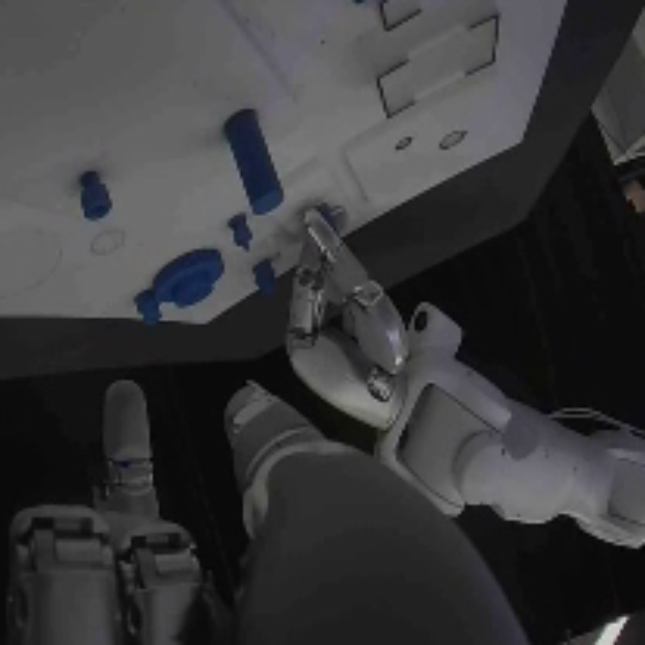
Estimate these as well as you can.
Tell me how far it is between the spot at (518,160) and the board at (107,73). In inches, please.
Approximately 17.7 in.
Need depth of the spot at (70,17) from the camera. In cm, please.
Its depth is about 10.6 cm.
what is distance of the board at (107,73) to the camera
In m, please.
About 0.133 m.
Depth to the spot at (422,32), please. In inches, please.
7.6 in or so.
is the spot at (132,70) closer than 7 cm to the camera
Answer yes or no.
no
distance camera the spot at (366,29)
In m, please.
About 0.202 m.
